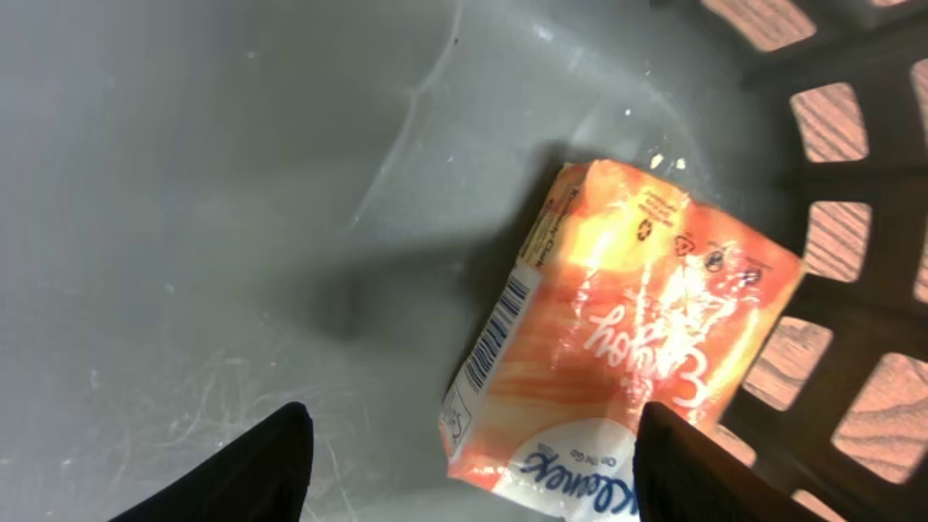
| Image-frame vertical shift to point the jaws at the glossy packet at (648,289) | Up |
| lateral correction for the glossy packet | Right |
